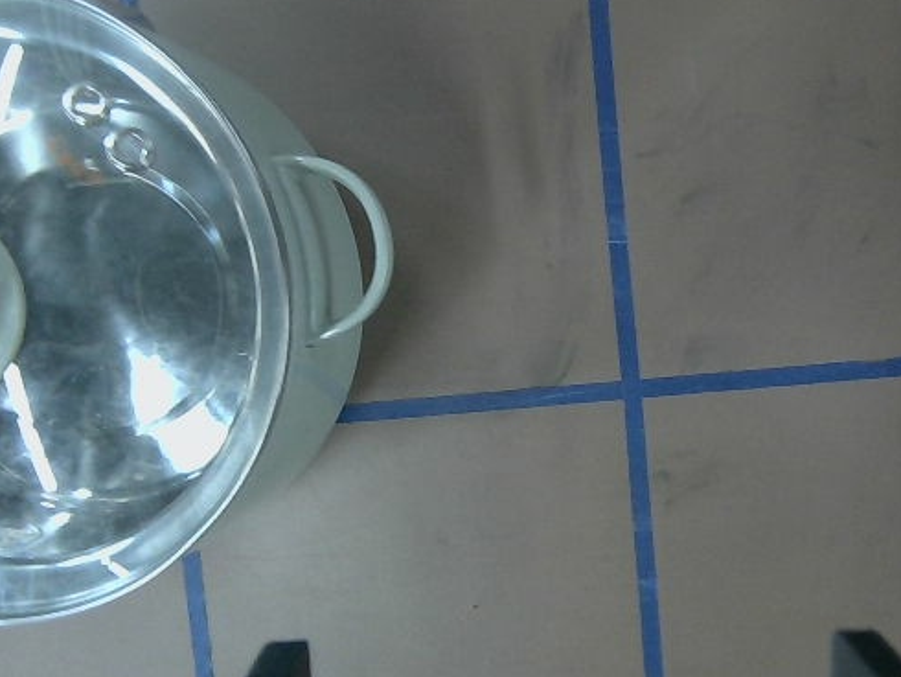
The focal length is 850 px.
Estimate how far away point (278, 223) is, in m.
0.32
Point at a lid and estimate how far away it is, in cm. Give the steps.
Pixel: (94, 321)
Edges: (98, 6), (98, 602)
Size in pixels = 602 - 6 = 596 px
Real size: about 22.5 cm
Depth = focal length * real size / size in pixels = 850 * 22.5 / 596 = 32.1 cm
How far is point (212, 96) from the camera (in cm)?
30.3
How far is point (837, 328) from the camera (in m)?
0.43
